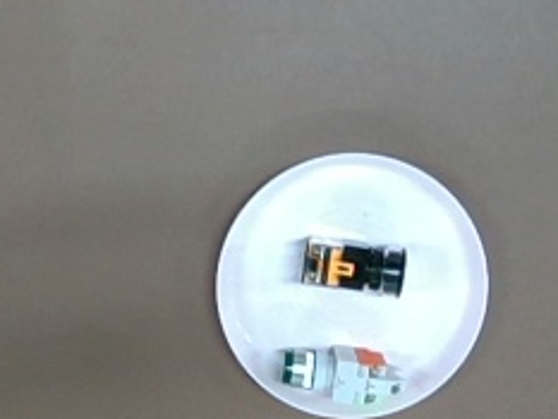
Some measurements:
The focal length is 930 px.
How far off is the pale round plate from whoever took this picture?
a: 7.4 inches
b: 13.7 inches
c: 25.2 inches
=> c
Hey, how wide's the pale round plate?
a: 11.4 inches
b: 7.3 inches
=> b
